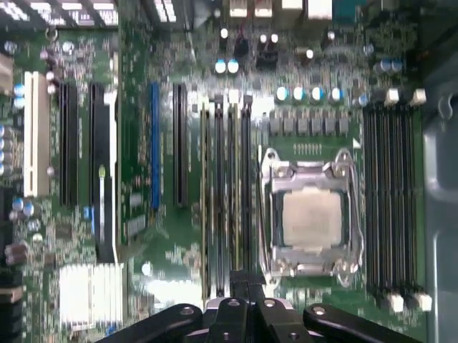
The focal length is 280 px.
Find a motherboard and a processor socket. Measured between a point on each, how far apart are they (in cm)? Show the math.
Motherboard: pixel (174, 160), depth ≈ 20.9 cm
Processor socket: pixel (309, 225), depth ≈ 20.6 cm
Offset across the image ≈ 11.0 cm
Depth offset = 20.9 - 20.6 = 0.3 cm
Distance = sqrt(offset across the image^2 + depth offset^2) = sqrt(11.0^2 + 0.3^2) = 11.0 cm
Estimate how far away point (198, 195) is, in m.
0.21
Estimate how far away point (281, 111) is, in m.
0.21
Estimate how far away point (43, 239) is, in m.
0.21
